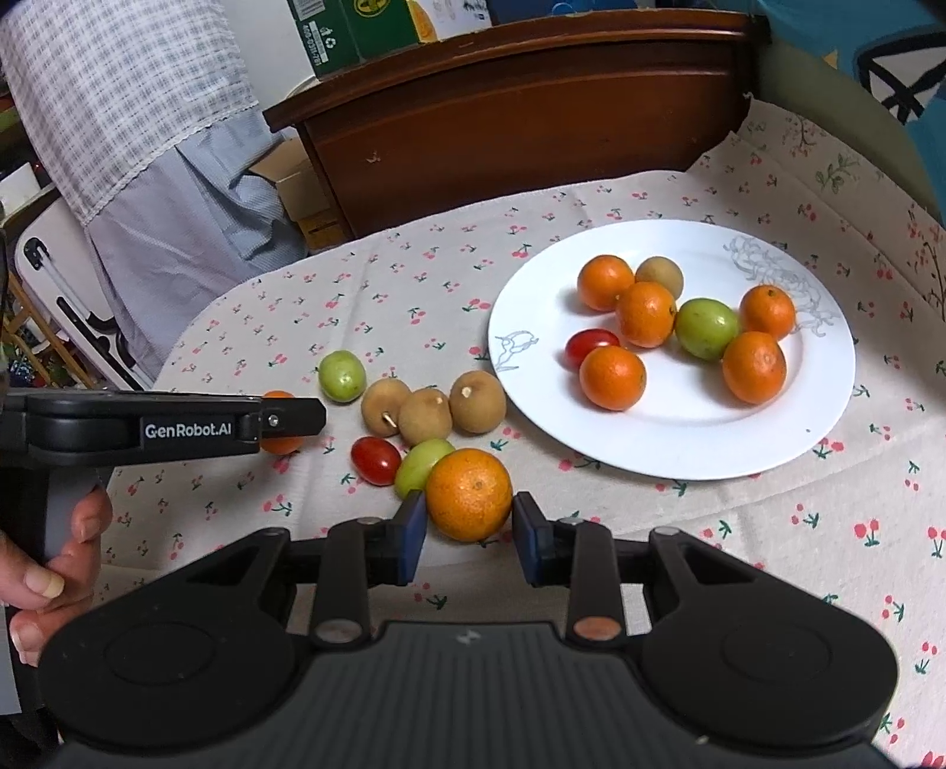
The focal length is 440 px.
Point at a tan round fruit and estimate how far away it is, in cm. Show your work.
Pixel: (478, 396)
Edge pixels: (471, 370), (484, 433)
Apparent size = sqrt((484 - 471)^2 + (433 - 370)^2) = 64 px
True size: about 3.0 cm
Depth = focal length * true size / apparent size = 440 * 3.0 / 64 = 20.6 cm
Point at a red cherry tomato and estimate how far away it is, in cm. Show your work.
Pixel: (586, 340)
Edge pixels: (566, 357), (611, 332)
Apparent size = sqrt((611 - 566)^2 + (357 - 332)^2) = 51 px
True size: about 2.5 cm
Depth = focal length * true size / apparent size = 440 * 2.5 / 51 = 21.6 cm
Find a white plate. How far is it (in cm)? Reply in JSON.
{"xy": [687, 430], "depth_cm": 17.1}
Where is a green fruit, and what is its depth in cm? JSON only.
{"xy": [708, 324], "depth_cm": 18.2}
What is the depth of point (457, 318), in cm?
28.0
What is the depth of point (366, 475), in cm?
20.3
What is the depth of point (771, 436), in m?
0.153
